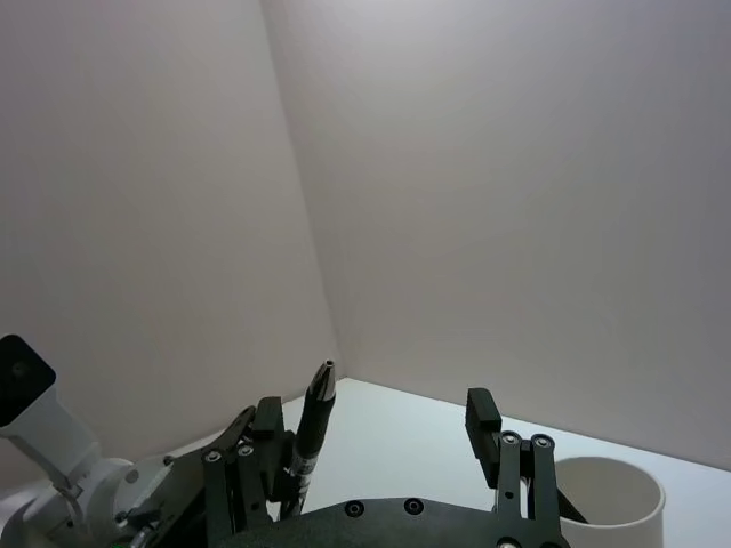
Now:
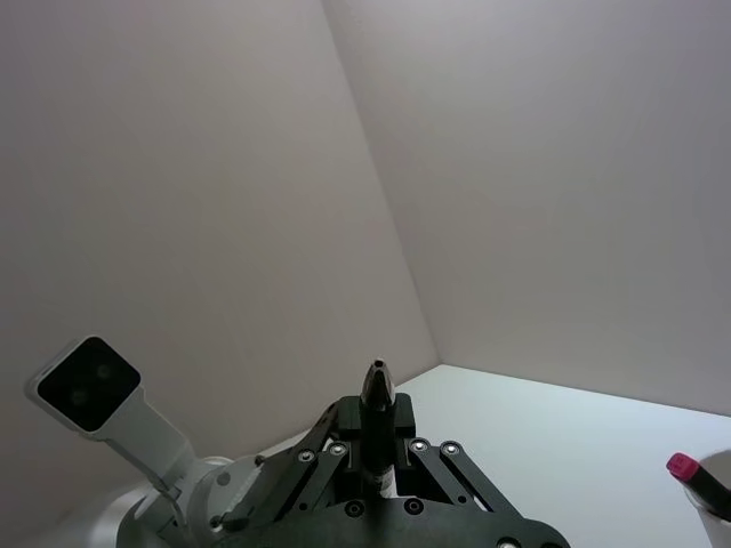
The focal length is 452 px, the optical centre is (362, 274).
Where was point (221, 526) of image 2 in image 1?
[126, 521]
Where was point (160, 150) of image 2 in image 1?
[81, 139]
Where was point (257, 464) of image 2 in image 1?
[166, 463]
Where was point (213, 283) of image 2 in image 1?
[124, 282]
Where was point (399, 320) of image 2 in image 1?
[311, 332]
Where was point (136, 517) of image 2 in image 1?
[25, 519]
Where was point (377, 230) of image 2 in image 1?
[298, 244]
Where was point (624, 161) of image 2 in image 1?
[518, 211]
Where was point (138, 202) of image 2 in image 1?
[51, 190]
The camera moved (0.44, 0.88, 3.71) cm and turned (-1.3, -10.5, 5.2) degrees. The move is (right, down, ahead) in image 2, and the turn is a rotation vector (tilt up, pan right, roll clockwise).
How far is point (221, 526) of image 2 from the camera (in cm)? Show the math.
Match in image 1: (126, 521)
Lens distortion: small
Without the rotation = (126, 521) rotated by (1.3, 10.5, -5.2) degrees = (246, 507)
Disparity in x = 246 − 221 = 25 px
Pixels from centre = 246 − 362 = -116 px
Depth = (focal length × move right − pixels from centre × move ahead) ÷ disparity = (452 × 0.44 − (-116) × 3.71) ÷ 25 = (198.88 − (-430.36)) ÷ 25 = 629.24 ÷ 25 = 25.2 cm
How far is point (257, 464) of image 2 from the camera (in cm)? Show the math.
Match in image 1: (166, 463)
Lens distortion: small
Without the rotation = (166, 463) rotated by (1.3, 10.5, -5.2) degrees = (275, 453)
Disparity in x = 275 − 257 = 18 px
Pixels from centre = 275 − 362 = -87 px
Depth = (focal length × move right − pixels from centre × move ahead) ÷ disparity = (452 × 0.44 − (-87) × 3.71) ÷ 18 = (198.88 − (-322.77)) ÷ 18 = 521.65 ÷ 18 = 29.0 cm
